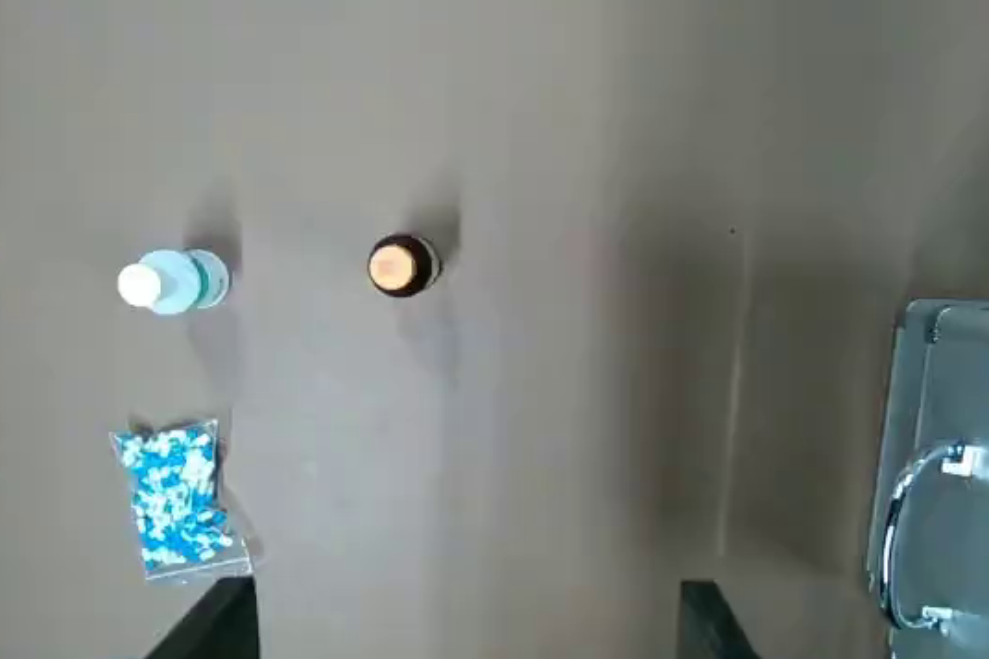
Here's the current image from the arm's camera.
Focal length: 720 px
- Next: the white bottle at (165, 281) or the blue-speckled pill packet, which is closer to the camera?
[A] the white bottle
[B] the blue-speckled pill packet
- A
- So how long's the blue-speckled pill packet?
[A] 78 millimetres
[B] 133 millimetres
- B
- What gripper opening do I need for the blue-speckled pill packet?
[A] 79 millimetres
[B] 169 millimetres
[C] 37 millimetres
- A
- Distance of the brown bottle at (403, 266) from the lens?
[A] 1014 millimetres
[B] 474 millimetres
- B
